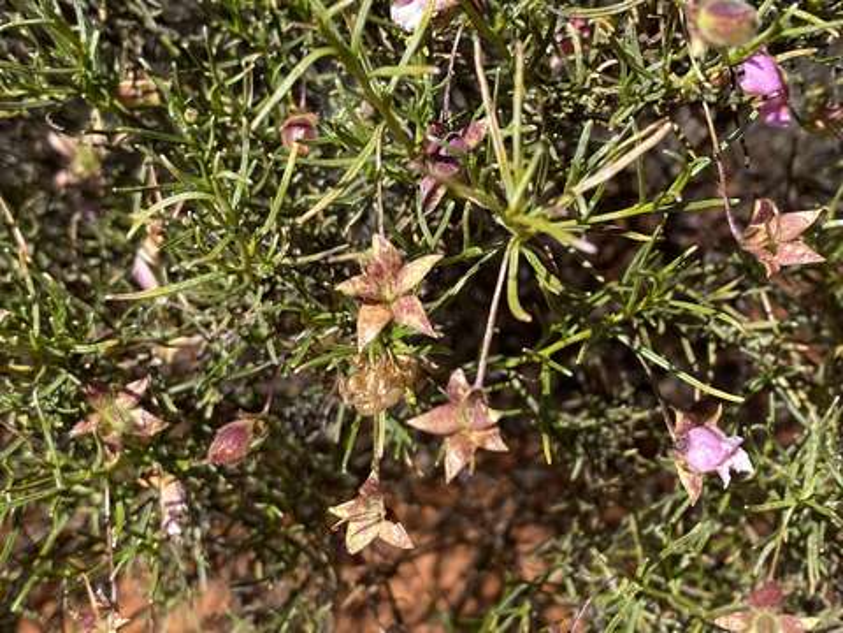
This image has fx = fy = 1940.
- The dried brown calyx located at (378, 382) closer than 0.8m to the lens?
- Yes
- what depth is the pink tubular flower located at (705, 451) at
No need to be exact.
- I'd say 0.41m.
